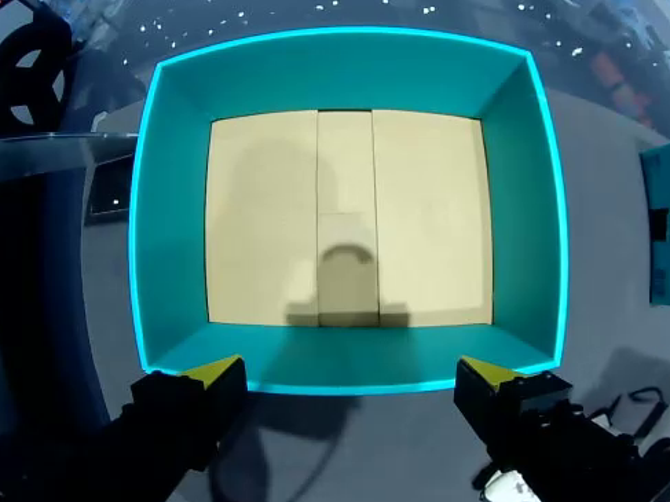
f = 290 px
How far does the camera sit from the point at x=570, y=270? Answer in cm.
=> I'd say 31.5 cm.
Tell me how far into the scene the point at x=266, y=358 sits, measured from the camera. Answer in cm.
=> Somewhere near 24.3 cm.
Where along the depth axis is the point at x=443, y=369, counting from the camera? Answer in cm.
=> Roughly 20.9 cm.
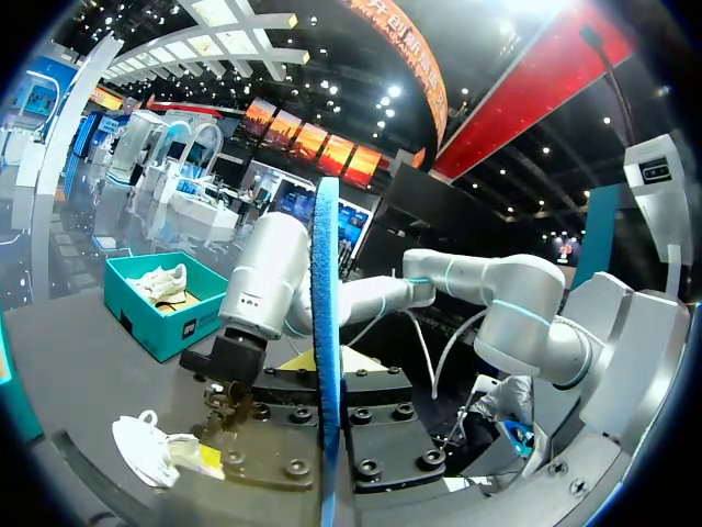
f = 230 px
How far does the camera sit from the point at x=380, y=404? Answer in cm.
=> I'd say 7.3 cm.
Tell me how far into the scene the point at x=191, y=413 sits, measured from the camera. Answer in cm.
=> Somewhere near 32.6 cm.
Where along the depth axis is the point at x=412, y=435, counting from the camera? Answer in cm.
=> Roughly 5.5 cm.
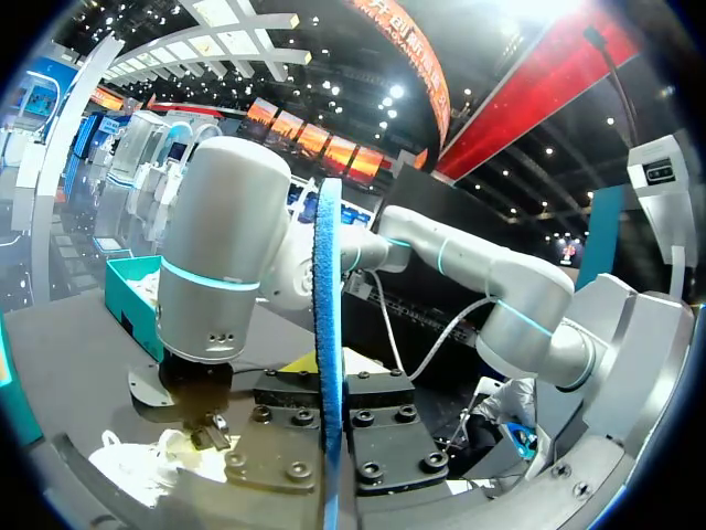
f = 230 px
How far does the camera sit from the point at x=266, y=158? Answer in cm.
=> I'd say 15.8 cm.
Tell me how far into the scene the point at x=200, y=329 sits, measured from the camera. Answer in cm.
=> Somewhere near 15.3 cm.
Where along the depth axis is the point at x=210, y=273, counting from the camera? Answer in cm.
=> Roughly 15.1 cm.
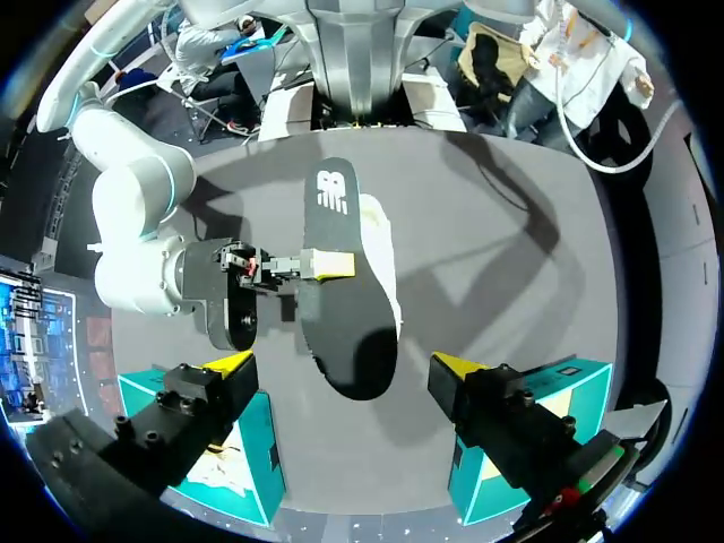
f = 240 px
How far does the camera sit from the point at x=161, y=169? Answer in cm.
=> I'd say 21.6 cm.
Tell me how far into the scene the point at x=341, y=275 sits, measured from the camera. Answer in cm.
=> Somewhere near 22.4 cm.
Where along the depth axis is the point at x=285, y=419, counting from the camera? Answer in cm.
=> Roughly 41.8 cm.
